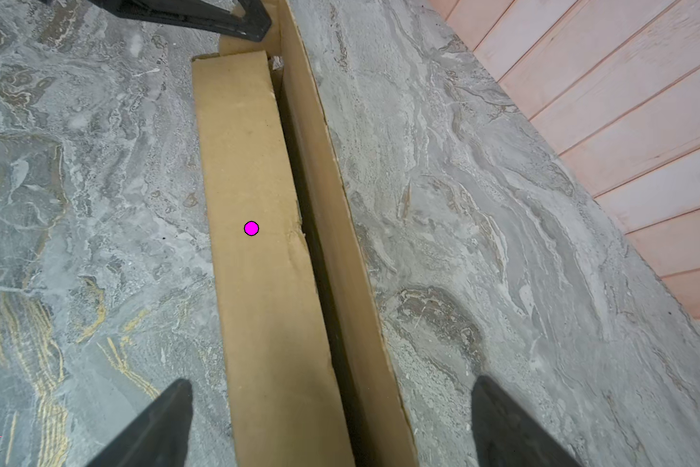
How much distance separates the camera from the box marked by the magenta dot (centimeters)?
16.9 cm
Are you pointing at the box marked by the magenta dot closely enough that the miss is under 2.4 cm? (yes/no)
No
